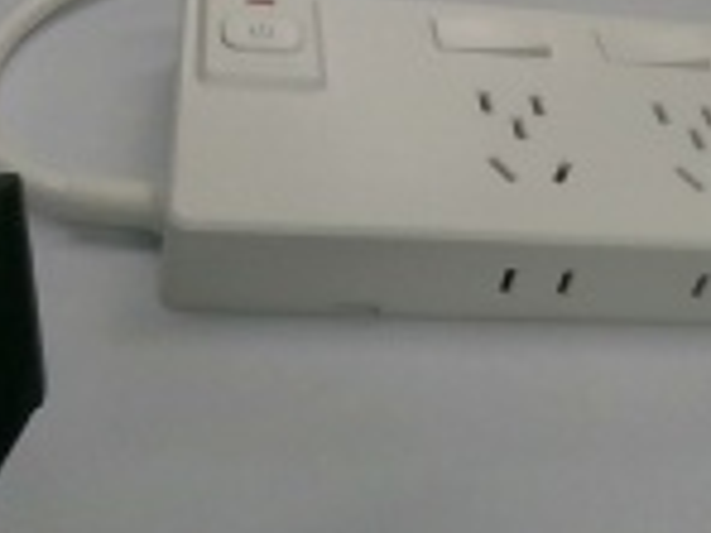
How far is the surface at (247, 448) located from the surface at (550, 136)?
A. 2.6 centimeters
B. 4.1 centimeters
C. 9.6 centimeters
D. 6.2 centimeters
C

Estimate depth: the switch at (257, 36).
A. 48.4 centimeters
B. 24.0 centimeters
B

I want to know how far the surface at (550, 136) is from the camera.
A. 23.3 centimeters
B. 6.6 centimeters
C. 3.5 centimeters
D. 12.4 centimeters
A

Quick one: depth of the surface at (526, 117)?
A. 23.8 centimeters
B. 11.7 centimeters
A

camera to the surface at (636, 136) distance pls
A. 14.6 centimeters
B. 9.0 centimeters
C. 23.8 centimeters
C

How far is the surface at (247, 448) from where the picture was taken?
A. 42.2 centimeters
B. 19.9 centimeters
B

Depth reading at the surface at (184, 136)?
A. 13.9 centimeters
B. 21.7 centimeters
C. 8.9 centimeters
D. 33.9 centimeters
B

